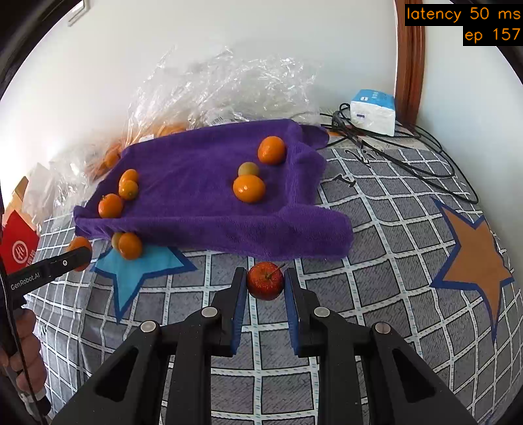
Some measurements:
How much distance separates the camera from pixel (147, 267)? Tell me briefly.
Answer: About 19 cm.
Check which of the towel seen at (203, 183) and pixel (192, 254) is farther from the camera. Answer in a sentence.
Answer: The towel seen at (203, 183) is the more distant one.
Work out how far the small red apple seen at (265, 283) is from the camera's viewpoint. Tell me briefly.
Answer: Somewhere near 11 cm.
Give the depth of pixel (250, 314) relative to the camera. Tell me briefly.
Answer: 15 cm, roughly.
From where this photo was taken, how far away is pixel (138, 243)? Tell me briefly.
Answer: 20 cm from the camera.
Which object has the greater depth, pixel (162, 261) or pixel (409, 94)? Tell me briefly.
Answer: Farther: pixel (409, 94)
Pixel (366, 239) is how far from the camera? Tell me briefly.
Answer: 17 cm from the camera.
